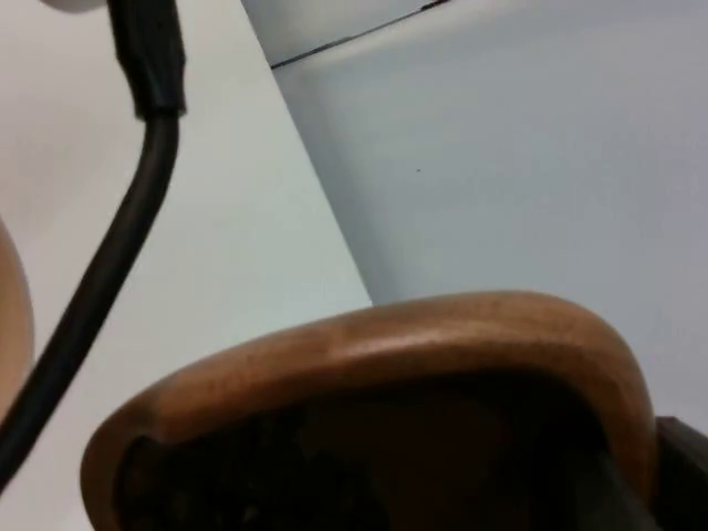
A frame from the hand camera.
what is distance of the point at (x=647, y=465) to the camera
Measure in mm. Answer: Close to 105 mm.
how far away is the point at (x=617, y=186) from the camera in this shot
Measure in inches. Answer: 18.1 in.
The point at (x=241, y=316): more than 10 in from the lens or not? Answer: yes
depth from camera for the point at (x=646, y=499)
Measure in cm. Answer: Approximately 11.1 cm.
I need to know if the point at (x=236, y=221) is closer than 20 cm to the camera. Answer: no
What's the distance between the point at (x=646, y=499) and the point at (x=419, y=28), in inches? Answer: Approximately 16.6 in.
